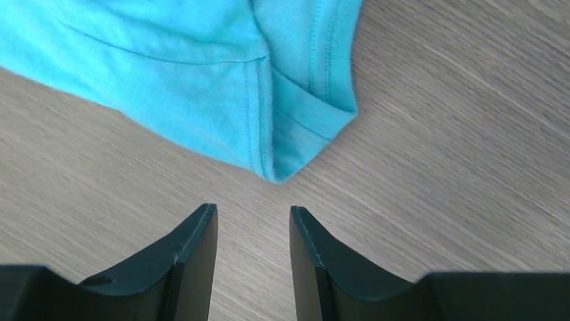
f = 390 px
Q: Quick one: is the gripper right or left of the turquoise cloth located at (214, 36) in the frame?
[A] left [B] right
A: [B] right
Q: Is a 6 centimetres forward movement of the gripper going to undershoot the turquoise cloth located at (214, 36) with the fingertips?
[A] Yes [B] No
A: [A] Yes
